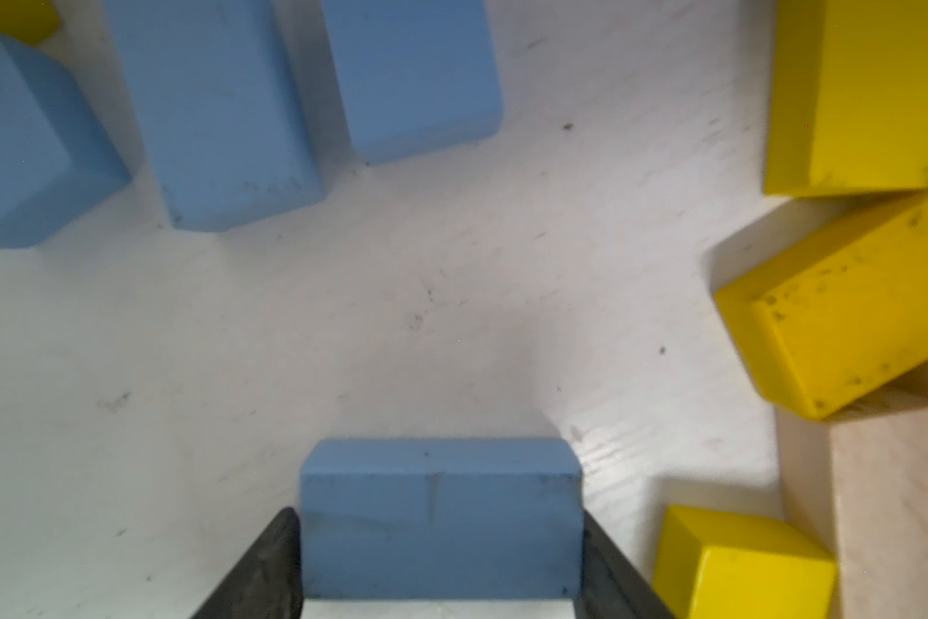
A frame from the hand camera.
range to the block located at column 449, row 518	82 millimetres.
the block located at column 449, row 518 tip-to-tip length	59 millimetres.
